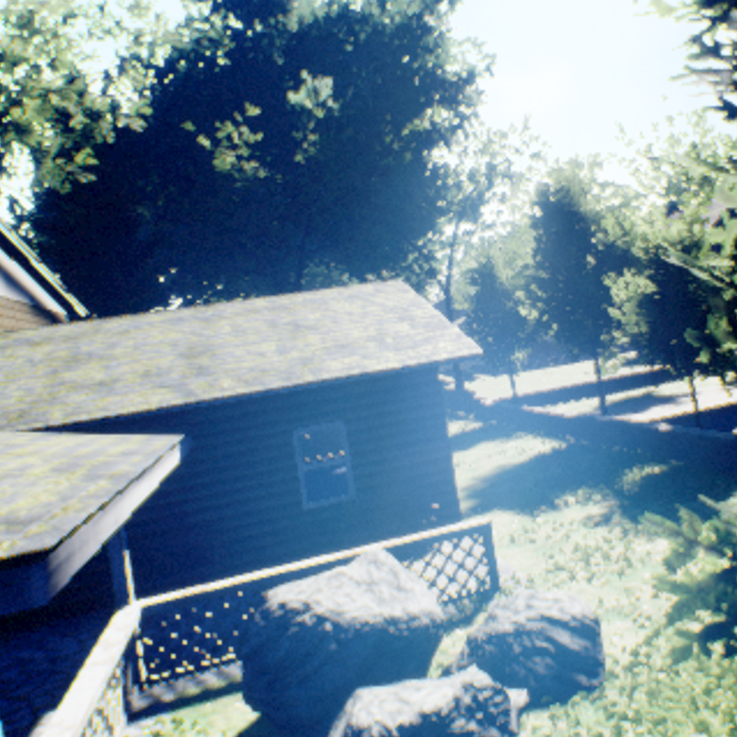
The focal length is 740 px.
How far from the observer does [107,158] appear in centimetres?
5119

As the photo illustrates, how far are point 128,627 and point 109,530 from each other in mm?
3067

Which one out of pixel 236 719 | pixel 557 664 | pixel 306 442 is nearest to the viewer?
pixel 557 664

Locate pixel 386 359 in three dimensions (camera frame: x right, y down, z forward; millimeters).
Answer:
(429, -216, 14406)

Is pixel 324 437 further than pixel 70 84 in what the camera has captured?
No

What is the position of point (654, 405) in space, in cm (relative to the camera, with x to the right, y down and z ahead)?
(1128, 145, 2783)

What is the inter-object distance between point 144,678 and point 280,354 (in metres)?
6.59

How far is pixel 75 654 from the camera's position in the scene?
1264 cm

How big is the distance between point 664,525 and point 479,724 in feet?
12.4

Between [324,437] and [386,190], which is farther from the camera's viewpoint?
[386,190]

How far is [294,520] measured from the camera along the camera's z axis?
15.3 m

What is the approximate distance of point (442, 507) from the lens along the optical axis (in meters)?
15.7

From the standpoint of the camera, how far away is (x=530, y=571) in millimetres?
11796

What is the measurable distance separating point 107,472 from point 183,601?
2937 mm

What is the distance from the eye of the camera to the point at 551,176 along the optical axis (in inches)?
929

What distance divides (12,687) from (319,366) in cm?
656

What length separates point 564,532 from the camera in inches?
532

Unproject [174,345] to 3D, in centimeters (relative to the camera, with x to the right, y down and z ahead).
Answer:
(-408, -58, 1709)

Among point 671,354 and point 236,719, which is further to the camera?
point 671,354

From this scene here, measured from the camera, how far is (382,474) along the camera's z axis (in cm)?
1554

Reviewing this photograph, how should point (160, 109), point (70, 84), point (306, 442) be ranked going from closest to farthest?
point (306, 442) → point (70, 84) → point (160, 109)

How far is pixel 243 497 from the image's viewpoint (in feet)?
49.9

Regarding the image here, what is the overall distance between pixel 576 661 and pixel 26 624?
35.1ft
